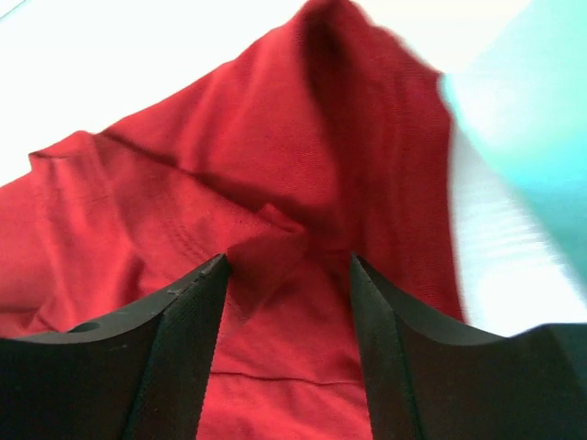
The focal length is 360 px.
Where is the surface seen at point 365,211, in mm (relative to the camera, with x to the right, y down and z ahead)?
(27, -3, 151)

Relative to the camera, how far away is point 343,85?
0.446 feet

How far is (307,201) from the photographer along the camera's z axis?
15.0cm

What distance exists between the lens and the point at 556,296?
0.455ft

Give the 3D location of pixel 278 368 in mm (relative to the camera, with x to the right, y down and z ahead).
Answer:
(-11, 72, 169)

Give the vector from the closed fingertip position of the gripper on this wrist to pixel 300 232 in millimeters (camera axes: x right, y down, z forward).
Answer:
(5, -13, 1)

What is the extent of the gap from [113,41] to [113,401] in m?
0.18

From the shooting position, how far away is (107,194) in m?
0.19

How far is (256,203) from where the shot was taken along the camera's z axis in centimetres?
15.9

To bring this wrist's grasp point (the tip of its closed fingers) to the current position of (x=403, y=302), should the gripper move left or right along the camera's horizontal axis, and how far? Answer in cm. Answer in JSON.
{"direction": "right", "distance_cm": 3.3}

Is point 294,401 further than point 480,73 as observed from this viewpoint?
Yes

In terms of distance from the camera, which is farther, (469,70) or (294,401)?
(294,401)

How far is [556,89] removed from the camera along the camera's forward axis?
126 millimetres

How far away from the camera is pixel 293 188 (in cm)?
15.1

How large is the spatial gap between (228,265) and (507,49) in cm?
13.7

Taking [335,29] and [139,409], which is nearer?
[139,409]

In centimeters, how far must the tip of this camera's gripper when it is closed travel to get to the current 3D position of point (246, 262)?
2.0

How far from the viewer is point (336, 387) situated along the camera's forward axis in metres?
0.16

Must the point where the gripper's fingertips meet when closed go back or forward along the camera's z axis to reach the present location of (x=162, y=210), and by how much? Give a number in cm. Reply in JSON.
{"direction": "forward", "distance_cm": 2.3}

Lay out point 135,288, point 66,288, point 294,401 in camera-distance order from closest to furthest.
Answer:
point 294,401 → point 135,288 → point 66,288

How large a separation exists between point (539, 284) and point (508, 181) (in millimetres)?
43

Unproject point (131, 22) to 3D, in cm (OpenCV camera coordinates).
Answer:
(-8.6, -9.8, 17.9)

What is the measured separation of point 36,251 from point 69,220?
4.3 centimetres

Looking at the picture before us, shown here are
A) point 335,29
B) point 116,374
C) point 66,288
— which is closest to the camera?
point 116,374

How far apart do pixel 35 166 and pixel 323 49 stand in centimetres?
18.2

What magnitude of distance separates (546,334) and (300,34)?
0.11 metres

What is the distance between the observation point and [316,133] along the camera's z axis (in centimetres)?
13.2
